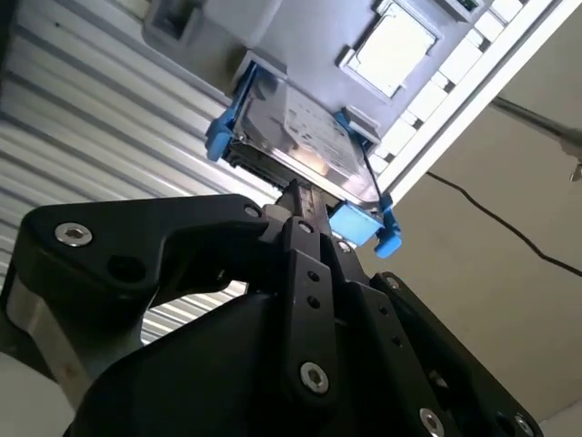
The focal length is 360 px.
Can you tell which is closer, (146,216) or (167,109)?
(146,216)

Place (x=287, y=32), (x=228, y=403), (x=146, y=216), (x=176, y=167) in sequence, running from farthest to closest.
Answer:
(x=176, y=167) → (x=287, y=32) → (x=146, y=216) → (x=228, y=403)

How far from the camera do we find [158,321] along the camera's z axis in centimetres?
46.6

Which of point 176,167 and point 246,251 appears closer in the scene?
point 246,251

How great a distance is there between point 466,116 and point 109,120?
32.5cm

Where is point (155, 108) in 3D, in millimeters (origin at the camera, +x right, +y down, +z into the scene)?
(-120, -96, 320)

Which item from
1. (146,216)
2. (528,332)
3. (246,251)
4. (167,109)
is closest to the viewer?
(146,216)

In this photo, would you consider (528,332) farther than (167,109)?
Yes

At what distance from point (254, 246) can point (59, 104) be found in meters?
0.30

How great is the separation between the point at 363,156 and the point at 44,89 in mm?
281

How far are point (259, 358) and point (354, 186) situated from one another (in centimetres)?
14.7

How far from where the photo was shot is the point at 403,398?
0.07 meters

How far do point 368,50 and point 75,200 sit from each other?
1.048ft

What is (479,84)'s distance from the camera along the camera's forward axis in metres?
0.31

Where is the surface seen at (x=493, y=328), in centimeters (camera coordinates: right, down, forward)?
(97.9, 53.4, 171.5)

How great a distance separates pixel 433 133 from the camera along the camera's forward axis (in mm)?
336

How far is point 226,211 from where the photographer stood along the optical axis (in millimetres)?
106

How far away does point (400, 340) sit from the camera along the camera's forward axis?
0.284 feet

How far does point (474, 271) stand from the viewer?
1.51m

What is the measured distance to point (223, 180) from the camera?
35.9 cm

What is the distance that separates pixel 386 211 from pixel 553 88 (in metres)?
1.21

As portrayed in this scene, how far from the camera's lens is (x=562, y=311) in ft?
5.47

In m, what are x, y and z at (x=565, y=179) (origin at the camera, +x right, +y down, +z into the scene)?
(0.977, -0.131, 1.262)
